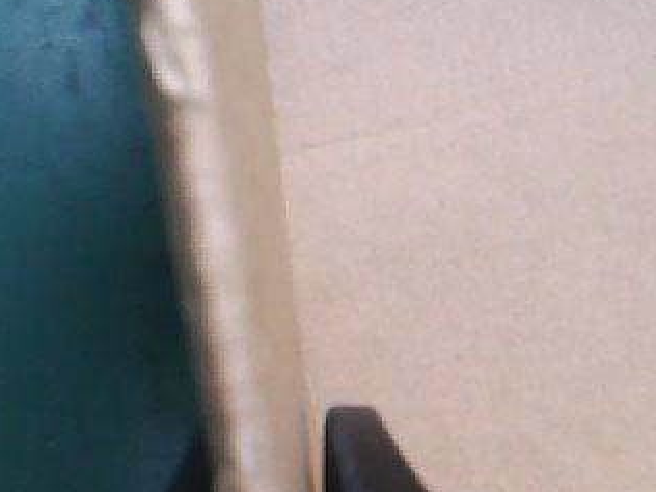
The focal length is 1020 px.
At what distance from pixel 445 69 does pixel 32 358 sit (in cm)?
9.8

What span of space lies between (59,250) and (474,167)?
0.08m

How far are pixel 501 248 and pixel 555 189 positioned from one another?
1.5 centimetres

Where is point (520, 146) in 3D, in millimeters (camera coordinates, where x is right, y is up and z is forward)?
(36, 19, 194)

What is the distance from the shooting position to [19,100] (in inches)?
7.64

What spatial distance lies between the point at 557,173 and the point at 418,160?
0.089 feet

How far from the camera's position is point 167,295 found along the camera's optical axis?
205 millimetres

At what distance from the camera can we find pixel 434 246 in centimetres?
19.3

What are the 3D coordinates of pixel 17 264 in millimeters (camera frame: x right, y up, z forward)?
(-61, -4, 199)

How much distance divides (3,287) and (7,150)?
0.03 m

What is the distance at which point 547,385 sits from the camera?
7.93 inches

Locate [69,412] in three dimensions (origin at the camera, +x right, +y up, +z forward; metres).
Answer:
(-0.052, -0.033, 0.205)

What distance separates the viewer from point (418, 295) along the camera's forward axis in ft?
0.64

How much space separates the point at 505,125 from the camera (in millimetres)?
193

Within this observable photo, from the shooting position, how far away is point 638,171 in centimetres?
19.9

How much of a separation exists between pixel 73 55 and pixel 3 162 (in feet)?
0.08

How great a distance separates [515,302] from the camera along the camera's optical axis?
198 millimetres

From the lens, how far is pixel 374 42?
7.31 inches
